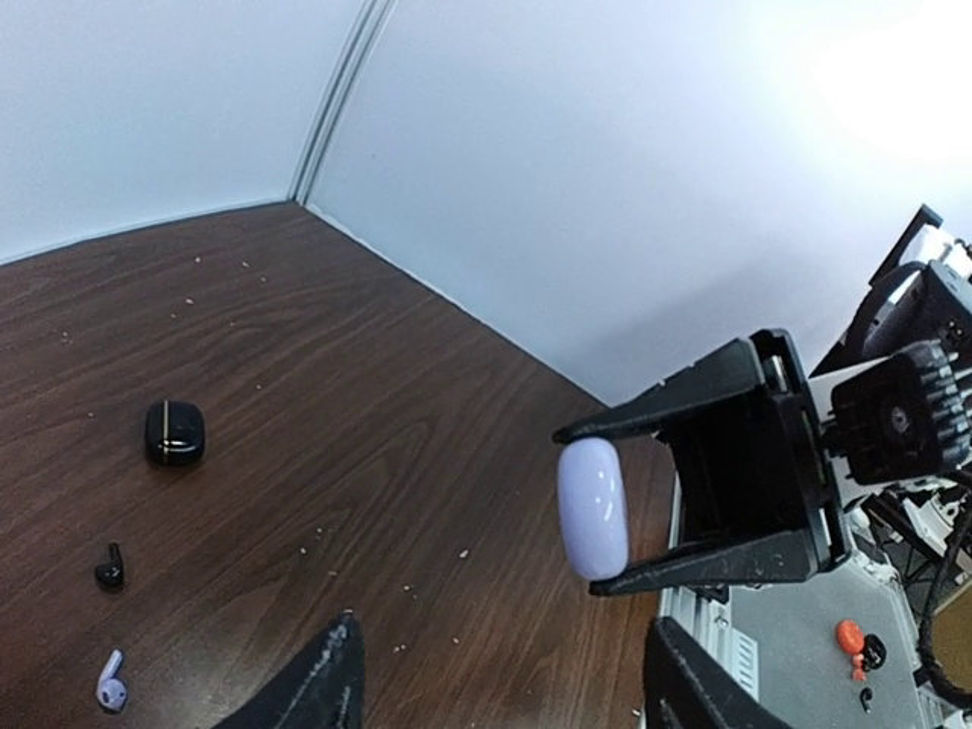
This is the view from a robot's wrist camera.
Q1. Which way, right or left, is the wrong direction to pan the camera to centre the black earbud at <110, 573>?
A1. Right

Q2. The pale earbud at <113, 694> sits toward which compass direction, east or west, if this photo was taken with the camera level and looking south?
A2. East

